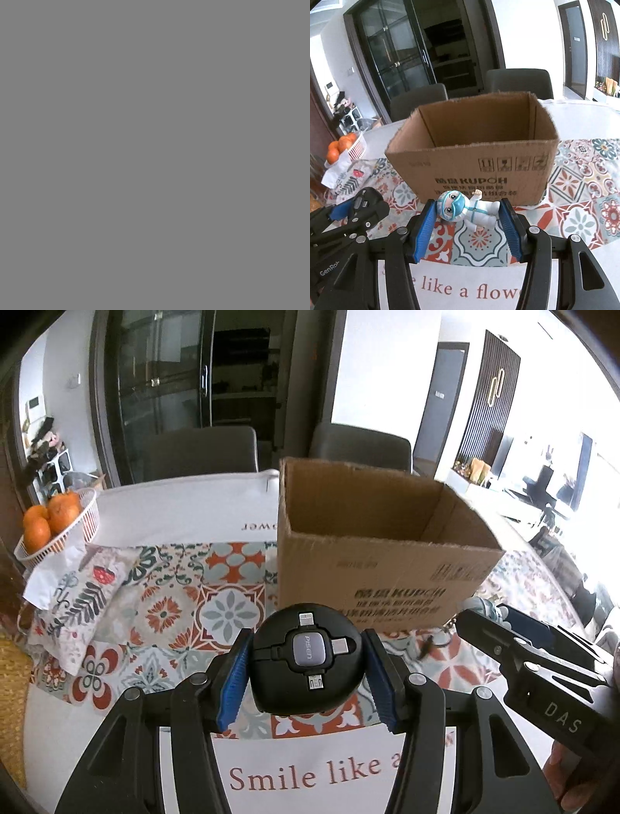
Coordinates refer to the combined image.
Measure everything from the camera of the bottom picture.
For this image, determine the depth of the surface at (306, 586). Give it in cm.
Around 20.1 centimetres.
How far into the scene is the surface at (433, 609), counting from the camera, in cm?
Around 25.3 centimetres.
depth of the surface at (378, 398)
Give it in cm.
Around 108.9 centimetres.
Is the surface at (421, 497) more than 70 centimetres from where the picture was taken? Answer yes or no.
No.
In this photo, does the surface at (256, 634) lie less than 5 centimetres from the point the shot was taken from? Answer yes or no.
No.
